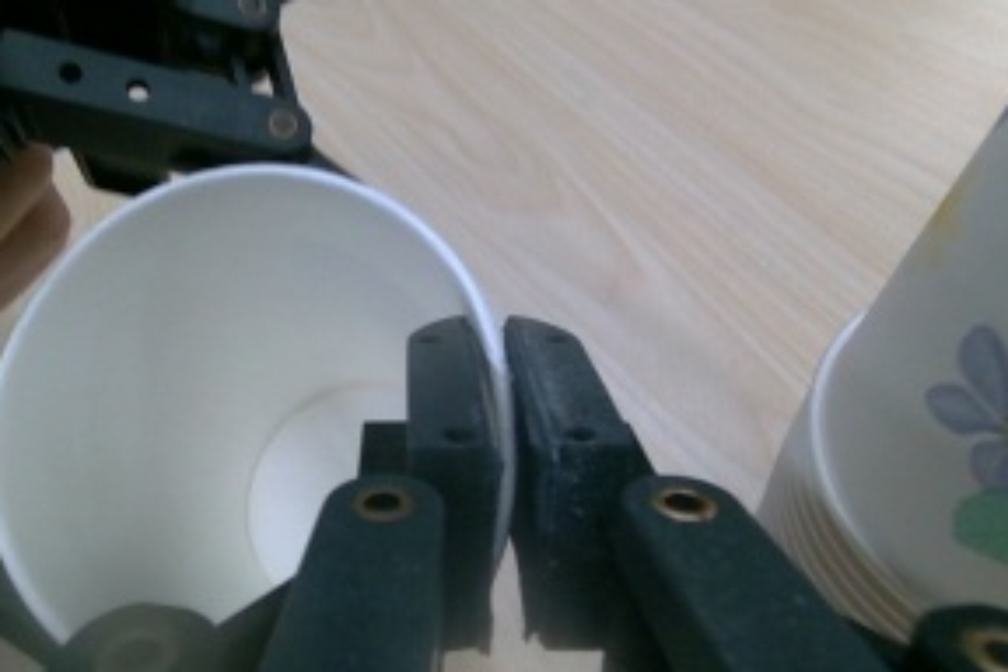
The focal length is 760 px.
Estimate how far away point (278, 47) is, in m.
0.133
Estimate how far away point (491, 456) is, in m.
0.077
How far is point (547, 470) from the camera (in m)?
0.078
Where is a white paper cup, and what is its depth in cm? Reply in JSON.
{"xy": [201, 369], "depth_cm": 12.2}
